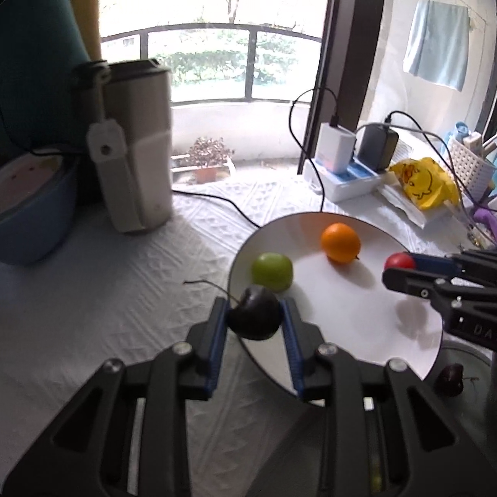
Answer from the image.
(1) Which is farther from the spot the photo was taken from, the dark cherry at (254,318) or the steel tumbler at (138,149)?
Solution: The steel tumbler, it's more distant.
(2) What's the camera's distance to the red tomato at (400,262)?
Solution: Somewhere near 15.6 cm.
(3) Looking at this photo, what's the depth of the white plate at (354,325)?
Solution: Depth: 16.3 cm.
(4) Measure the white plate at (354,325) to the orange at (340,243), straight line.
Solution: About 7.0 cm.
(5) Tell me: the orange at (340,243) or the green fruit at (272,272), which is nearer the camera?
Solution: Closer: the green fruit
